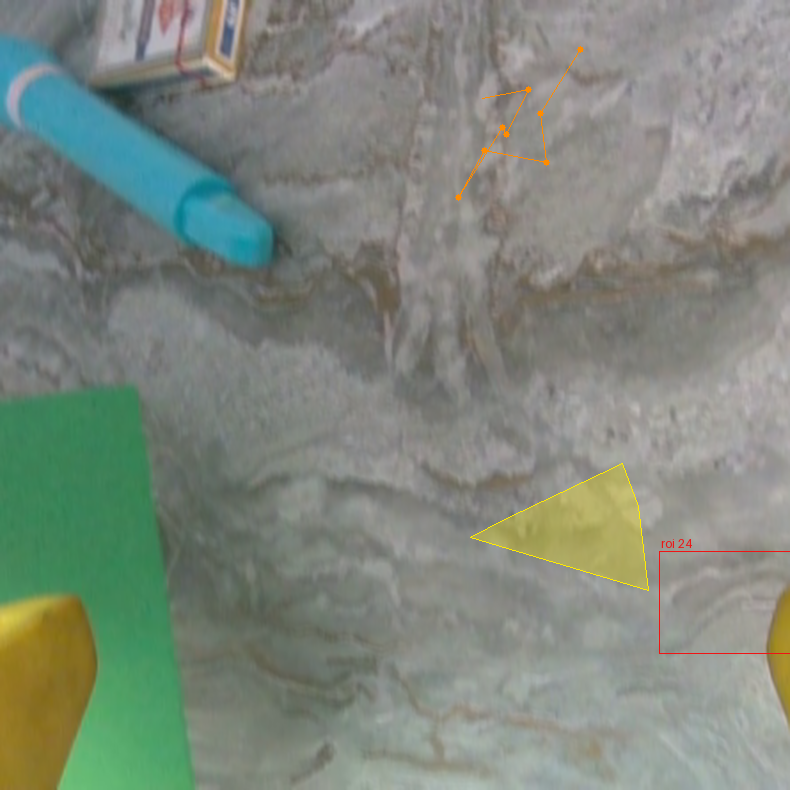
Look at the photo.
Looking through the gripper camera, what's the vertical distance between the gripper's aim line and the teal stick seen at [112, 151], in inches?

up by 1.1

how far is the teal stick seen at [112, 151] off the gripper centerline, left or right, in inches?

left by 5.3

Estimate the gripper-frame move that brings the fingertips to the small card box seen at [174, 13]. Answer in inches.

left by 4.5 / up by 3.3 / forward by 11.1

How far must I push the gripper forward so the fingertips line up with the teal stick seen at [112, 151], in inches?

9.5

